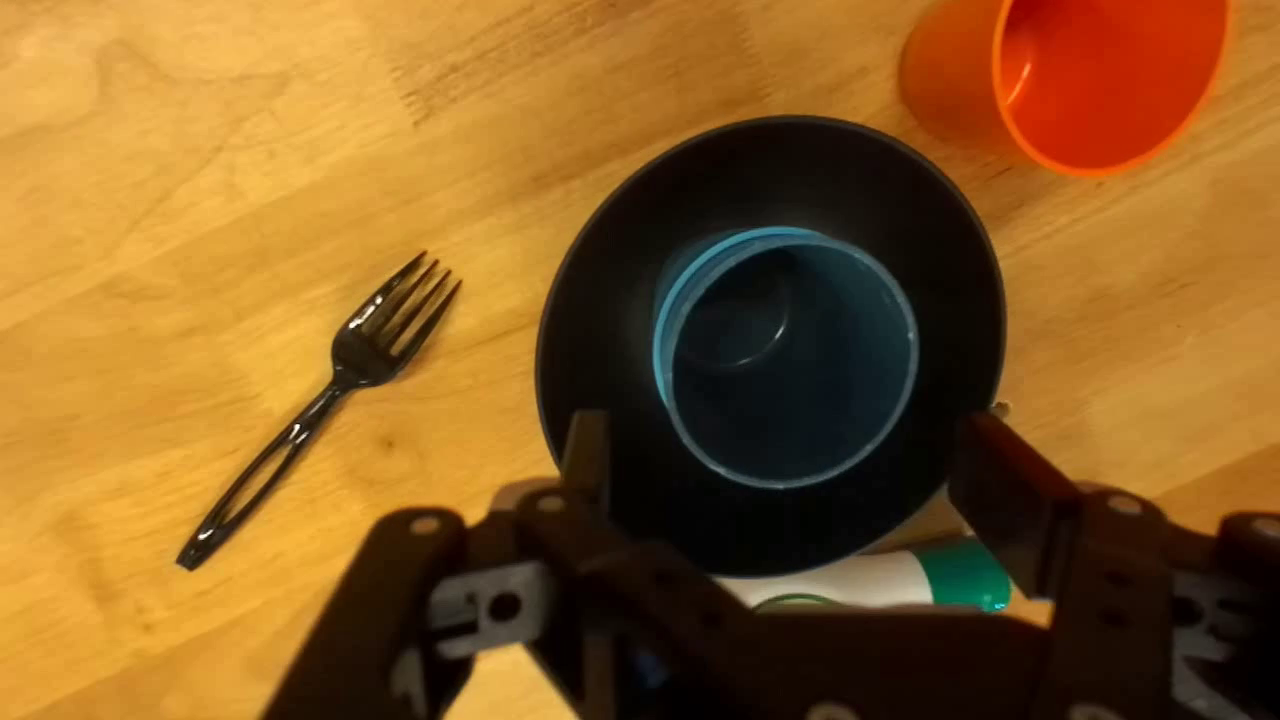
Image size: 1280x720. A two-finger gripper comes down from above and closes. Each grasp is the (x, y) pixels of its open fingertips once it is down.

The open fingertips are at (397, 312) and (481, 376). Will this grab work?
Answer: No

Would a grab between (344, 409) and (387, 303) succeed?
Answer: No

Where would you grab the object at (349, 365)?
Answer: [[313, 318], [415, 395]]

